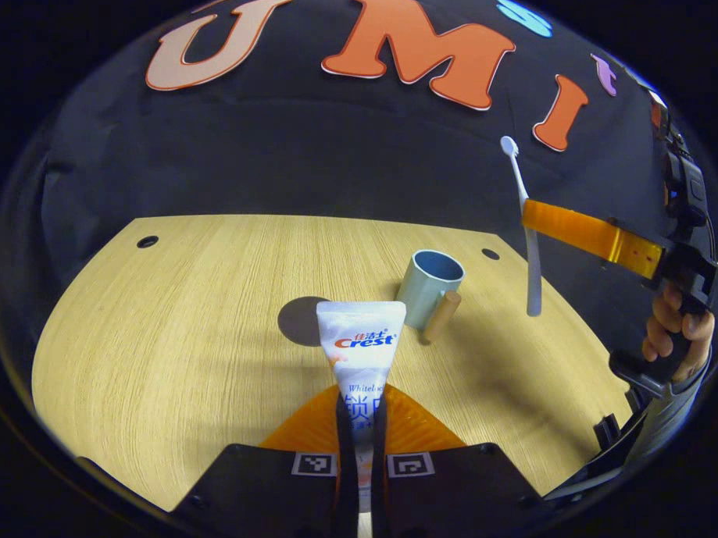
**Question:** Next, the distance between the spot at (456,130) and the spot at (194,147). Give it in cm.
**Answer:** Approx. 75.1 cm

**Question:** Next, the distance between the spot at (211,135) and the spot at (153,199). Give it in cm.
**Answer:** Approx. 32.2 cm

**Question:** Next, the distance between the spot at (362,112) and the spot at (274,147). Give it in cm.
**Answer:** Approx. 25.7 cm

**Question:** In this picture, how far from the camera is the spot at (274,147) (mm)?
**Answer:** Approx. 574 mm

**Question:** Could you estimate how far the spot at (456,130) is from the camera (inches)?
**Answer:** Approx. 23.0 in

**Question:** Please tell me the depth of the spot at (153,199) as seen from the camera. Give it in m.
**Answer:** Approx. 0.583 m

